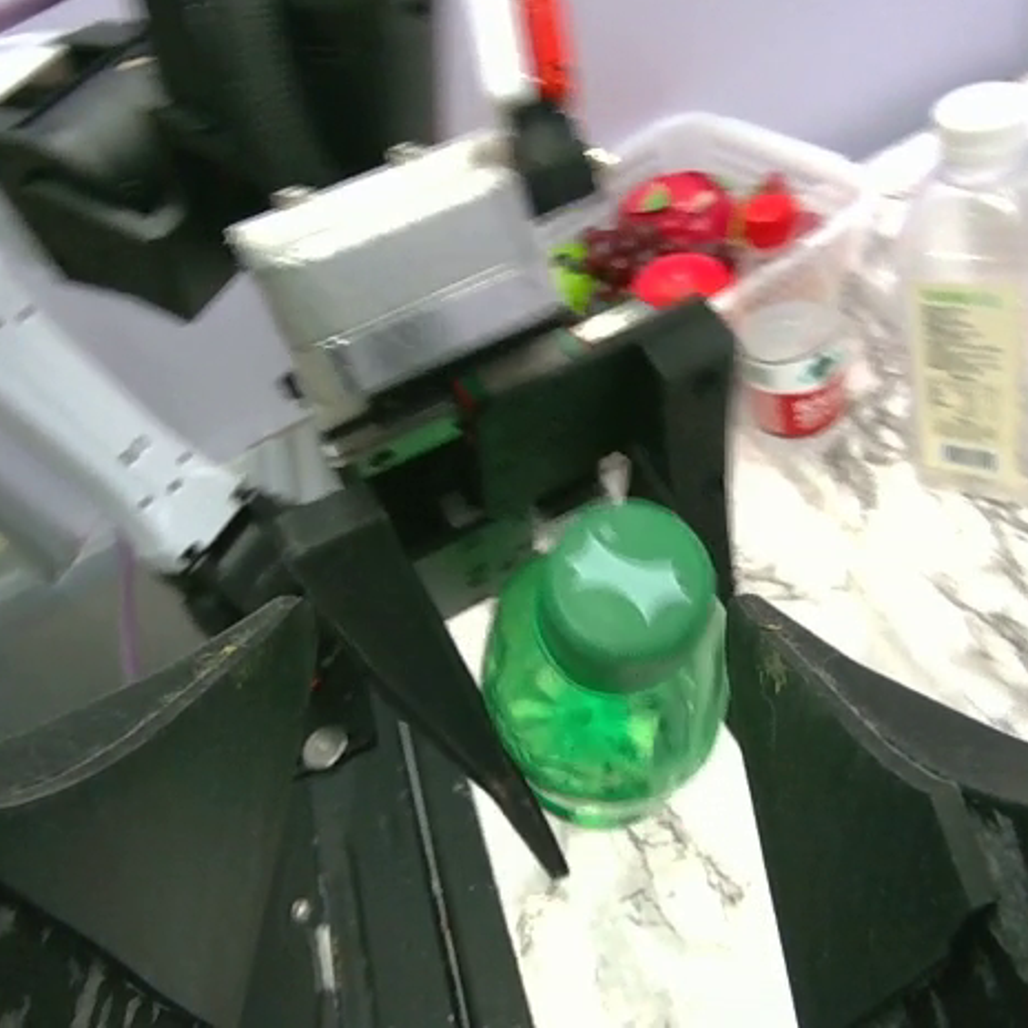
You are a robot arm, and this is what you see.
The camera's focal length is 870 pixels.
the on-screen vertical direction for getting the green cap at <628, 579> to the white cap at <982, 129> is up
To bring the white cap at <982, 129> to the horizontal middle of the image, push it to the left.
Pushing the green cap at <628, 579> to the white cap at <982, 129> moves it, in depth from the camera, farther
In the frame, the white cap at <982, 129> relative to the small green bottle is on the right.
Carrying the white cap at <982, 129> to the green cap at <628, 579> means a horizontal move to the left in the frame.
